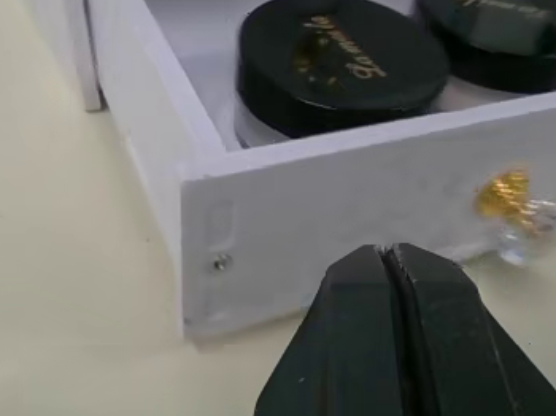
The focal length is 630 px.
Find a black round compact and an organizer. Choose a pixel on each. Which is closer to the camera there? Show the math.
Black round compact: pixel (331, 62), depth ≈ 15.2 cm
Organizer: pixel (278, 197), depth ≈ 12.1 cm
Compare the depths: 12.1 < 15.2
Closer to the camera: organizer
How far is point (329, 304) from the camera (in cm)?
7.5
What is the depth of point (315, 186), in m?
0.122
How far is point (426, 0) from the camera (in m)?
0.184
